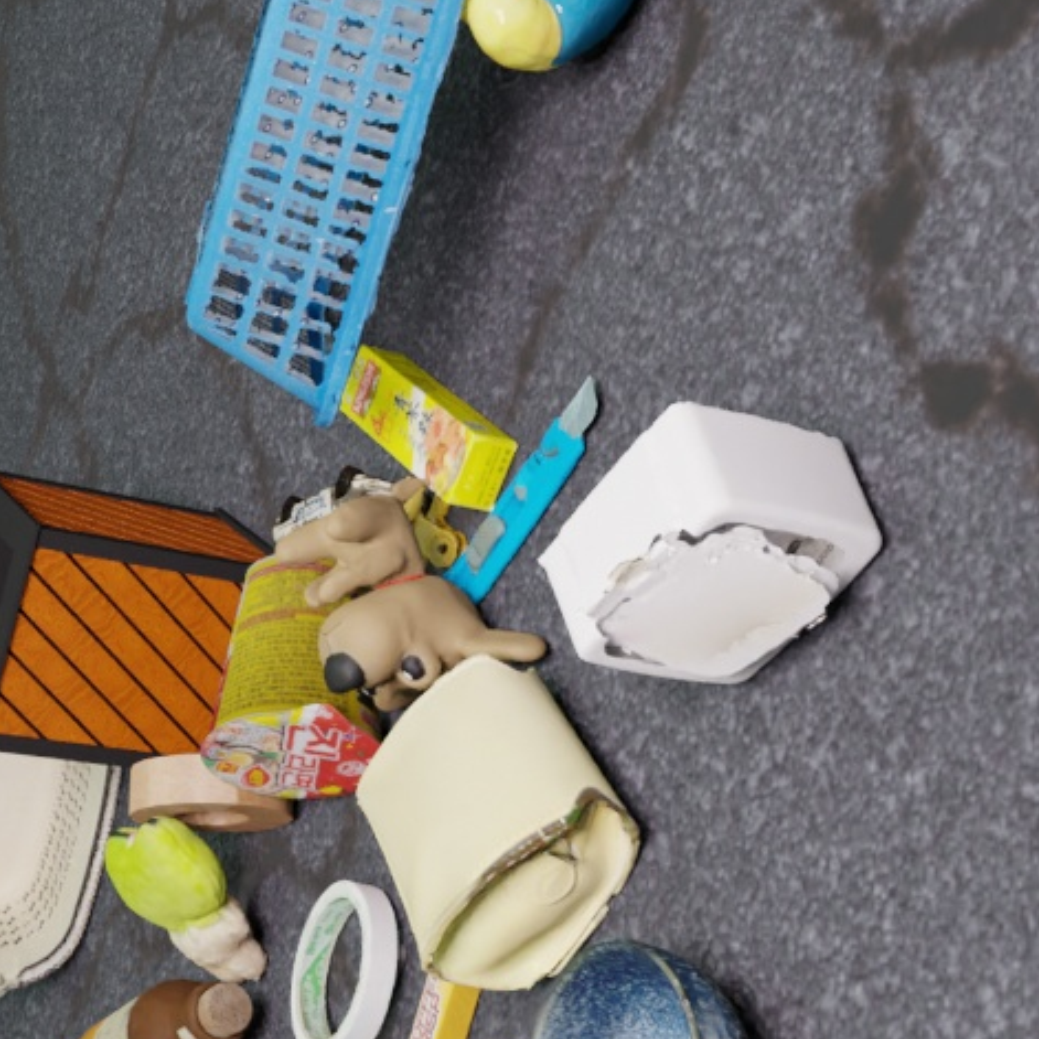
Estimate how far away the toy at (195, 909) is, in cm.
117.2
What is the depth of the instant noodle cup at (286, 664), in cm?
110.8
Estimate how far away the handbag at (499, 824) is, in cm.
92.5
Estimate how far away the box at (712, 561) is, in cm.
79.3
